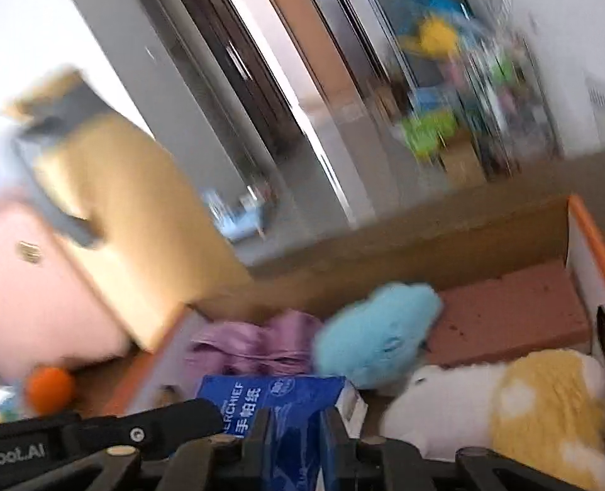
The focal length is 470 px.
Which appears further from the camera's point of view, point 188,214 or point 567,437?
point 188,214

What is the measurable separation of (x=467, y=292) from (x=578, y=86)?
1.302 meters

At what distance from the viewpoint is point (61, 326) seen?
50.2 cm

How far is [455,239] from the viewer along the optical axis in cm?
30.0

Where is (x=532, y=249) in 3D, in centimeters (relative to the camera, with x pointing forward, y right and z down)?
(28.4, 15.2, -0.1)

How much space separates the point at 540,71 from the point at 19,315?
183.1cm

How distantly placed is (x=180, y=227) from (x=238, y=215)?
2.600 meters

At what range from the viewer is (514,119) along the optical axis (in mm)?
1730

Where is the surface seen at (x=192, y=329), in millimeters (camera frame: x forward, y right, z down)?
(385, -93, 70)

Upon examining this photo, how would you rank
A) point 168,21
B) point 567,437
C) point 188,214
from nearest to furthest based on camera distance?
point 567,437 → point 188,214 → point 168,21

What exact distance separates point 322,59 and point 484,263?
4649 mm

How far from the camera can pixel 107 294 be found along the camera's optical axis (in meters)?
0.422

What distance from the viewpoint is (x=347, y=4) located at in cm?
396.0

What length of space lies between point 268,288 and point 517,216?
0.627 ft

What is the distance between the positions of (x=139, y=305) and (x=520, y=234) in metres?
0.324

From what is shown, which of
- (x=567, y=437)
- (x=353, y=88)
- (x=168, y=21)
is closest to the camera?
(x=567, y=437)

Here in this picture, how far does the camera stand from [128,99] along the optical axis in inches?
98.51

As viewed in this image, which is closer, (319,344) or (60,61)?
(319,344)

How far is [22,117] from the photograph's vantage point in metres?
0.345

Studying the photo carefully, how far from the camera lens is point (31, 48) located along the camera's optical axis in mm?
2353

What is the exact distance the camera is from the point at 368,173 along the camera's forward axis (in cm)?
294.7

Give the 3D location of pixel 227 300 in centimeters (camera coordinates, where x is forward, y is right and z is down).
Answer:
(37.8, -6.1, 4.4)
